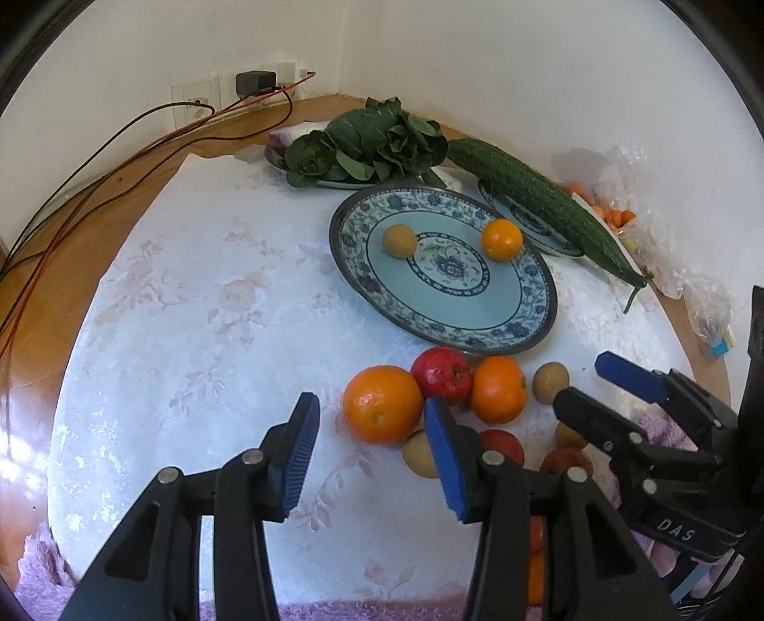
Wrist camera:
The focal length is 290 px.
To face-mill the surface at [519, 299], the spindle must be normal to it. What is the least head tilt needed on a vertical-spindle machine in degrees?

10

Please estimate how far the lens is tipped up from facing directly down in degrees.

40

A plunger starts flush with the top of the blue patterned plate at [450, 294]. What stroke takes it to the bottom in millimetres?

14

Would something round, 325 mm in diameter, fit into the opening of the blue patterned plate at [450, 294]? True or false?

False.

